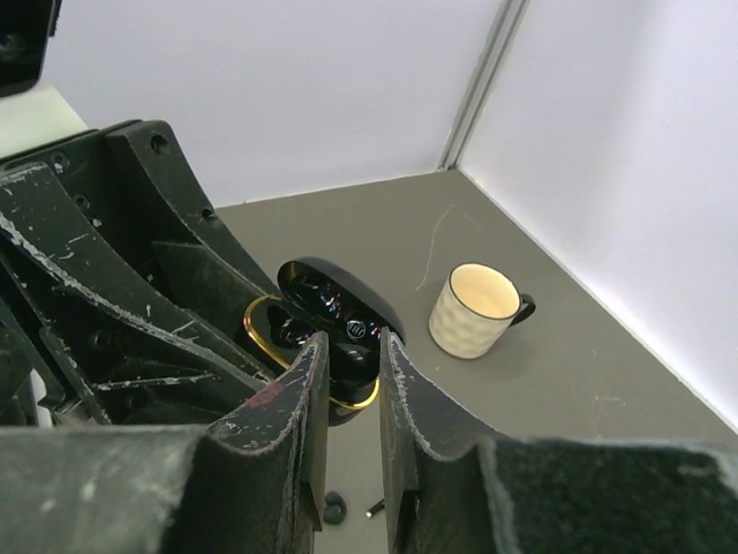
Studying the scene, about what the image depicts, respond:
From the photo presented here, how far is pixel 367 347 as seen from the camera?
150mm

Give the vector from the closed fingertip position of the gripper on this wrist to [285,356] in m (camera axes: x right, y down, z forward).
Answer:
(-0.024, 0.005, 0.003)

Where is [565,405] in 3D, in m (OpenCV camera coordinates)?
(0.239, 0.151, 0.545)

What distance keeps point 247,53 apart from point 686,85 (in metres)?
0.556

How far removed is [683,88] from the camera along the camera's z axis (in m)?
0.568

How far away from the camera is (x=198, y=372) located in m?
0.157

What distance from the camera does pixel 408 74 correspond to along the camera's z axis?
2.365 ft

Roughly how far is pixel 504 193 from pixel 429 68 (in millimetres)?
261

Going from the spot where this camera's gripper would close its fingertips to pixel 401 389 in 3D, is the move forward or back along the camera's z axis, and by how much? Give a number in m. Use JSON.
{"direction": "back", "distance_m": 0.053}

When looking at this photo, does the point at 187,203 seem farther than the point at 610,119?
No

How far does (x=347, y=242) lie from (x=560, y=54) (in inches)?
17.28

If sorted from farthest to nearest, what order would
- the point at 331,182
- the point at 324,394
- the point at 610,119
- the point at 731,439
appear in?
the point at 331,182 > the point at 610,119 > the point at 731,439 > the point at 324,394

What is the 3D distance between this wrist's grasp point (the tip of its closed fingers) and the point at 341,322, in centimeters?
1.2

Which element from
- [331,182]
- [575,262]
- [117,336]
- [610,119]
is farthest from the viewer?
[331,182]

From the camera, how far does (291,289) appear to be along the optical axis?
16.2 centimetres

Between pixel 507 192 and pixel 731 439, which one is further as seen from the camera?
pixel 507 192

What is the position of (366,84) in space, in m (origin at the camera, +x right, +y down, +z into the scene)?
(-0.004, -0.301, 0.691)

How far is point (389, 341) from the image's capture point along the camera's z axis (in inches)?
5.22

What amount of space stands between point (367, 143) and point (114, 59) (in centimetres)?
39.9

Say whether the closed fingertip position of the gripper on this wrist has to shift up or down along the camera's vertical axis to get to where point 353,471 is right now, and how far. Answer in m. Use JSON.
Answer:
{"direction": "down", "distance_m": 0.162}

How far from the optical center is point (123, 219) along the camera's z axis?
170 mm

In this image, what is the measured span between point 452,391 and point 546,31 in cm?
57.5

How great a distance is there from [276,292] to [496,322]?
373 millimetres

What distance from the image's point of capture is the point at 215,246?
17.3 centimetres

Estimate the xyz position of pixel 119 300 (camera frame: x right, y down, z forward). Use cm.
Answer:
(-7.8, 0.6, 14.0)

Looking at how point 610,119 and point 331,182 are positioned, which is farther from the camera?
point 331,182

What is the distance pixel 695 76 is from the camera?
21.81 inches
